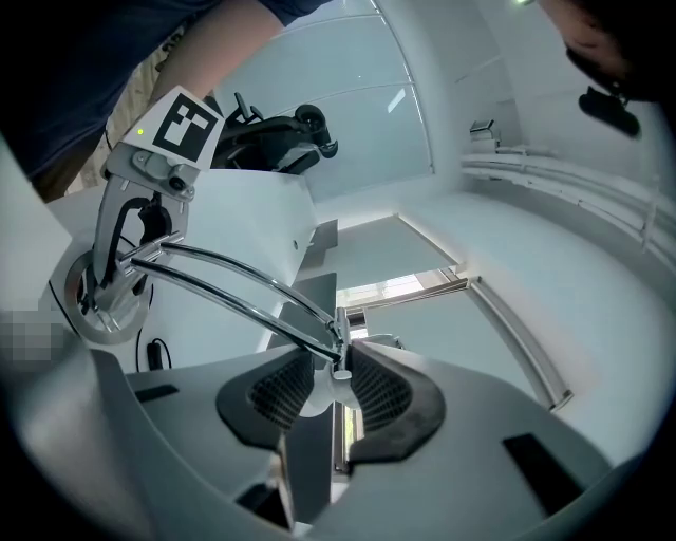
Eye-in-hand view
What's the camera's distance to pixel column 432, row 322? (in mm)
648 millimetres
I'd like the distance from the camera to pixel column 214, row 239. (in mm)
395 millimetres
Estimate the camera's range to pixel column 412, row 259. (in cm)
104.1 centimetres
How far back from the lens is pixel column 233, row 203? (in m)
0.507 metres
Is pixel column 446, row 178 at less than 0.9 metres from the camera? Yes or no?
No
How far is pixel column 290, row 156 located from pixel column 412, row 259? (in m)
1.280 metres
